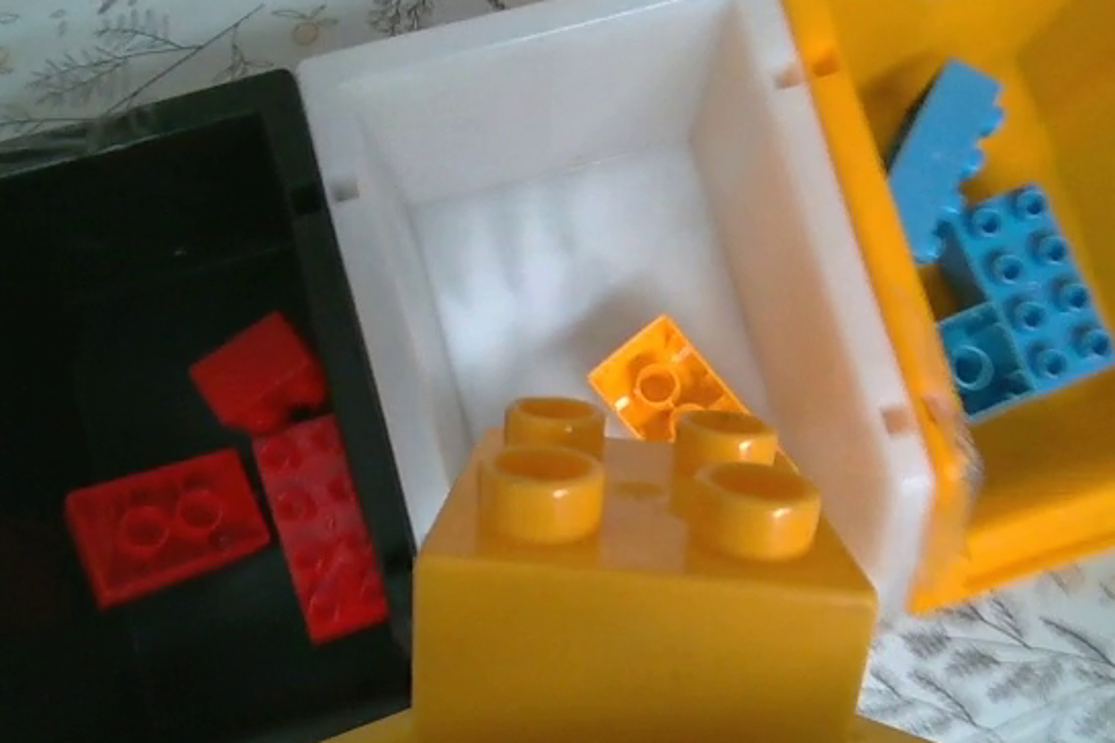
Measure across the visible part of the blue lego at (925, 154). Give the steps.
Physical size ≈ 2.5 cm
Edges: (898, 142), (970, 176)
Apparent size = √((970 - 898)² + (176 - 142)²) = 80 px
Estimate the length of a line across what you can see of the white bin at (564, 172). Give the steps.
Physical size ≈ 11.8 cm
Edges: (380, 392), (862, 265)
Apparent size = √((862 - 380)² + (392 - 265)²) = 498 px
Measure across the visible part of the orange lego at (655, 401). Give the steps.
Physical size ≈ 3.1 cm
Edges: (627, 425), (704, 361)
Apparent size = √((704 - 627)² + (425 - 361)²) = 100 px
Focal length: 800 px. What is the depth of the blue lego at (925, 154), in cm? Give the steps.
Depth = focal length × physical size / apparent size = 800 × 2.5 / 80 = 25.0 cm
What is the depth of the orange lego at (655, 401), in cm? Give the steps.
Depth = focal length × physical size / apparent size = 800 × 3.1 / 100 = 24.8 cm
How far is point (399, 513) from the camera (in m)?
0.18
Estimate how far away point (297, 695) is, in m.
0.25
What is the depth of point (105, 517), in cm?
22.8
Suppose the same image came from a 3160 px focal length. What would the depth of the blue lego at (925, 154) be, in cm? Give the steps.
Depth = focal length × physical size / apparent size = 3160 × 2.5 / 80 = 98.8 cm
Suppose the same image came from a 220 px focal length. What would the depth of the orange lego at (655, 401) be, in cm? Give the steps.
Depth = focal length × physical size / apparent size = 220 × 3.1 / 100 = 6.8 cm
